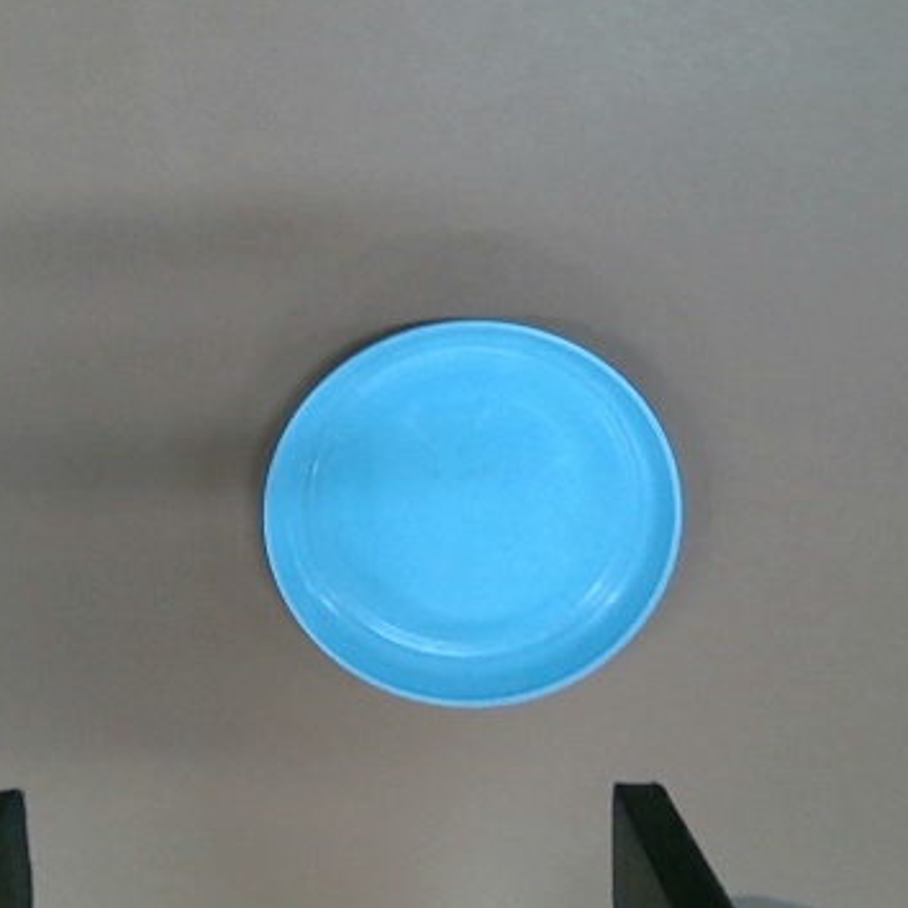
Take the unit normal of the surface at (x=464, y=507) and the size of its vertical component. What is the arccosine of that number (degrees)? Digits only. 1
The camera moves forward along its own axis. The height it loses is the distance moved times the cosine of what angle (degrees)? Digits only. 19
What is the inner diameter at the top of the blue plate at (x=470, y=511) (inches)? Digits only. 7
